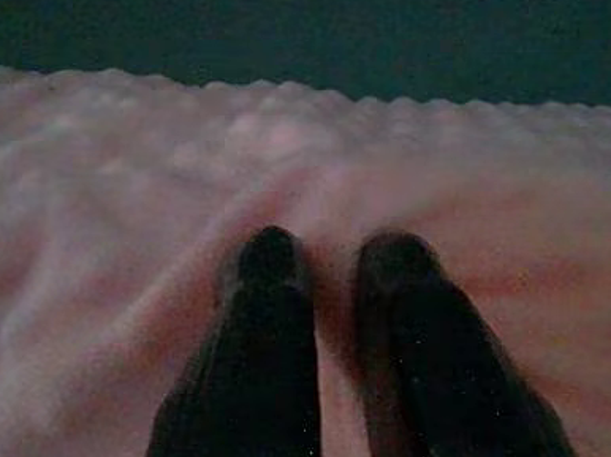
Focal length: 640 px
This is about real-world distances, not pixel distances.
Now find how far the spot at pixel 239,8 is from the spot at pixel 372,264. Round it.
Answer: 0.35 m
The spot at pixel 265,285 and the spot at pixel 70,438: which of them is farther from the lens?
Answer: That would be the spot at pixel 70,438.
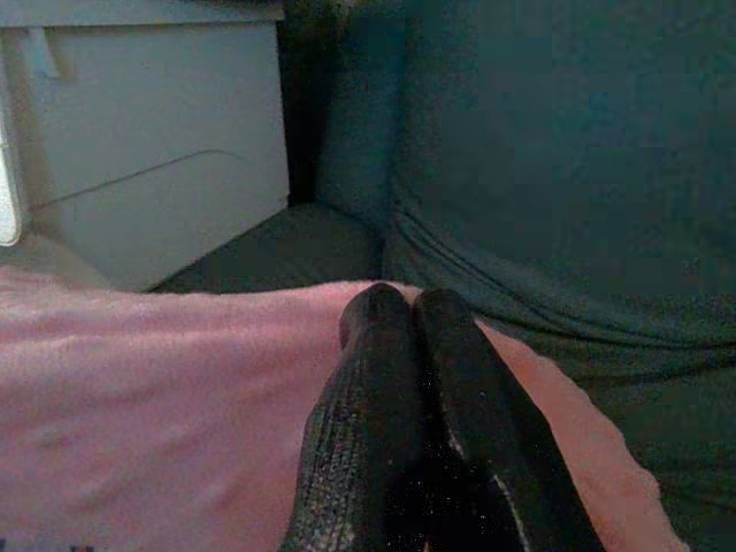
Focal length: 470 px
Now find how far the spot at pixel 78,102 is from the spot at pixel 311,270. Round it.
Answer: 0.31 m
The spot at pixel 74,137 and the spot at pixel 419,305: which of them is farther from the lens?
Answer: That would be the spot at pixel 74,137.
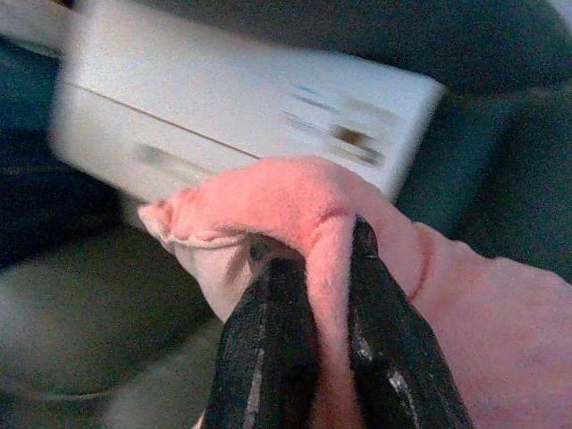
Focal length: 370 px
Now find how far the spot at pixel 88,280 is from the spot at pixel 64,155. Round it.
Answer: 0.14 m
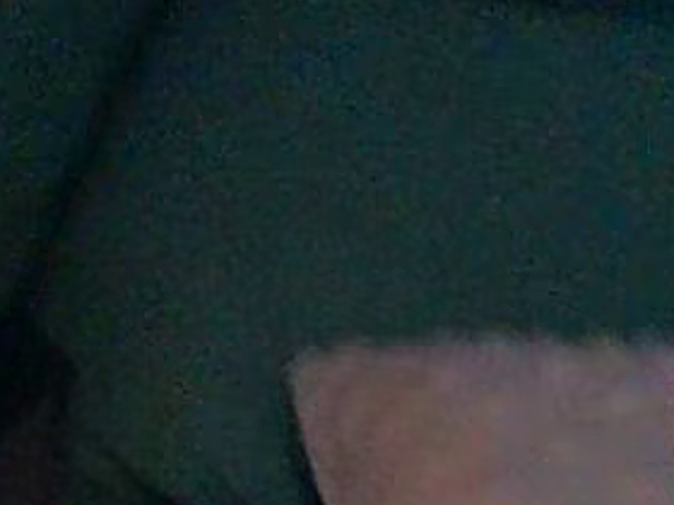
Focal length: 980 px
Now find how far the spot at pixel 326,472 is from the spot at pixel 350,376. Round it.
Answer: 0.03 m
